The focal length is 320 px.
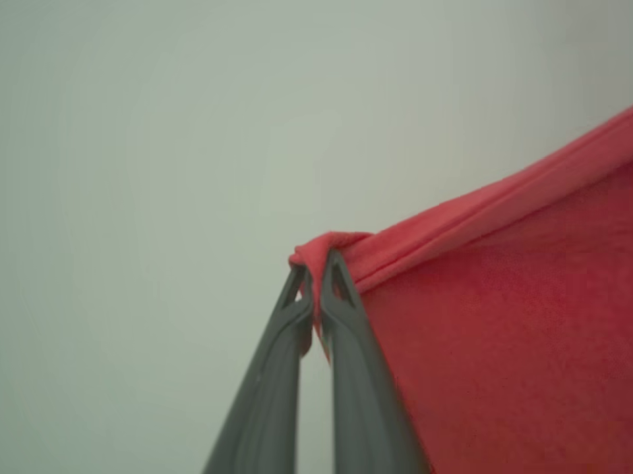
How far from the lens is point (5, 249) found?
14.94 inches

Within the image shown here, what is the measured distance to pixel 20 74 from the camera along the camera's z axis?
1.273 ft

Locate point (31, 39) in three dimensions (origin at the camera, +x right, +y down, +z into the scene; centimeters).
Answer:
(-36.4, -25.4, 39.2)

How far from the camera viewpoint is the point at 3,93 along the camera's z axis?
386 millimetres

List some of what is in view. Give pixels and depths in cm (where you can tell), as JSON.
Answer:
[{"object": "pale wall", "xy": [89, 198], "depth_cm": 40.2}, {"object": "garment", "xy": [550, 297]}]

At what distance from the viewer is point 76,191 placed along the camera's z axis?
39.9cm

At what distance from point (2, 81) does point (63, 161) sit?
12.8 centimetres

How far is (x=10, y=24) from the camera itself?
390 mm

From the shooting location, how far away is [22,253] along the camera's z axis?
0.384 meters

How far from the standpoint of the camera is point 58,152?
1.295 ft

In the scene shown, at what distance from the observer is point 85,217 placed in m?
0.402

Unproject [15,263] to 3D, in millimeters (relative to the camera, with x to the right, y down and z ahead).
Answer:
(-378, 32, 381)
